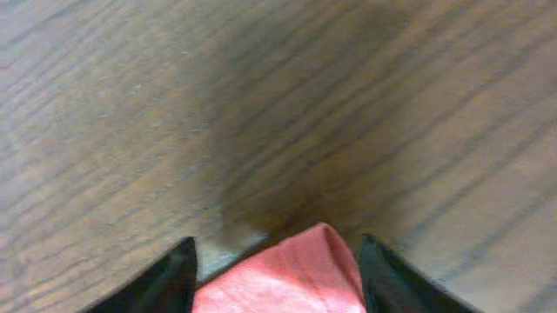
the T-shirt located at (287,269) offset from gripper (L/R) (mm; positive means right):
4
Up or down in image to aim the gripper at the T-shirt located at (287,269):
down
